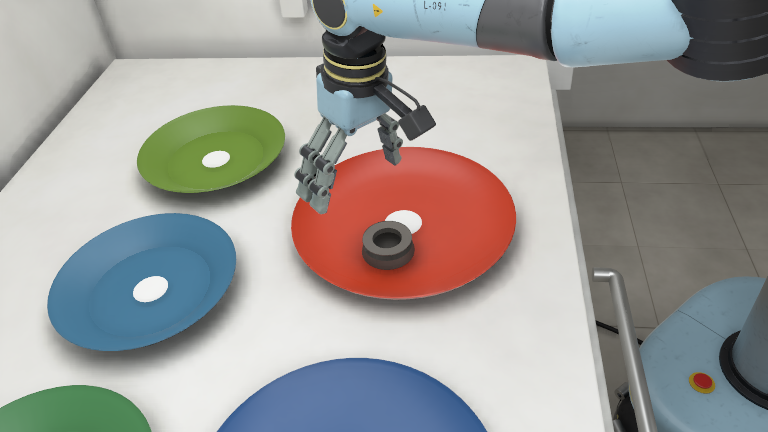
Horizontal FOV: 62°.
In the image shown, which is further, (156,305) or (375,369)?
(156,305)

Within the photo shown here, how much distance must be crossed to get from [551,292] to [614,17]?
1.580 ft

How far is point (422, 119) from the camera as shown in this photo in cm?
60.7

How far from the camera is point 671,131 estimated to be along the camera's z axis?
228.3 centimetres

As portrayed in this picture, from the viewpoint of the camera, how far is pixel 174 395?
2.495ft

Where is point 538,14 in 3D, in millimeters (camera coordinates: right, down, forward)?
(109, -142, 449)

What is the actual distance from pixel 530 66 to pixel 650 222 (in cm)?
90.7

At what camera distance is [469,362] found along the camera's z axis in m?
0.766

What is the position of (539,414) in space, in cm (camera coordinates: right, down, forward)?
(17.3, 22.1, 70.9)

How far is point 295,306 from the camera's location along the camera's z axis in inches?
33.50

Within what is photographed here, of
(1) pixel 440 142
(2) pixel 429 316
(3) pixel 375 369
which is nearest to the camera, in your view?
(3) pixel 375 369

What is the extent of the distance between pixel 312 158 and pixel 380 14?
0.194 m

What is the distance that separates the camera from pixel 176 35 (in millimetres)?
1437

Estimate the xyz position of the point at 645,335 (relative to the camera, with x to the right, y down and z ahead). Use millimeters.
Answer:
(675, 308, 1640)

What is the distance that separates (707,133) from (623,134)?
0.289m

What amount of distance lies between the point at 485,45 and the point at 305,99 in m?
0.782

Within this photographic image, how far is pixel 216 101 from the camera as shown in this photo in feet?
4.138

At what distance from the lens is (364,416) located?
71.6cm

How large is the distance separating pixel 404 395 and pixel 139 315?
0.382m

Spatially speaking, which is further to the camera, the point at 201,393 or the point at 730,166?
the point at 730,166

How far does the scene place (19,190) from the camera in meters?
1.087

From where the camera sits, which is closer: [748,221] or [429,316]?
[429,316]

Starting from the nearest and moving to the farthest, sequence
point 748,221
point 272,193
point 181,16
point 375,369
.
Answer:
point 375,369 → point 272,193 → point 181,16 → point 748,221
